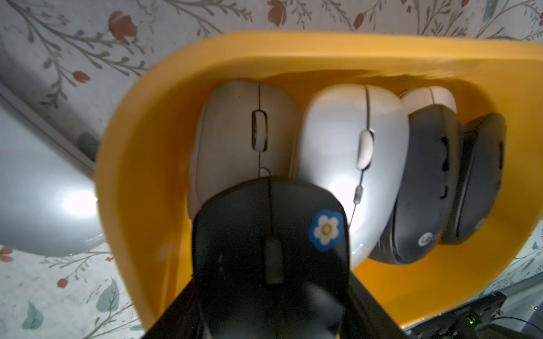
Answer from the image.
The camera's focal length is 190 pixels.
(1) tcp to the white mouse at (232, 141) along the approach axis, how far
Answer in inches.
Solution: 0.6 in
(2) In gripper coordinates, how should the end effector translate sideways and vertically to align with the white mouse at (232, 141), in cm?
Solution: 1.7 cm to the left, 6.1 cm up
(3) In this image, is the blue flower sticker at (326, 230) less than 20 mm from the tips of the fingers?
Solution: no
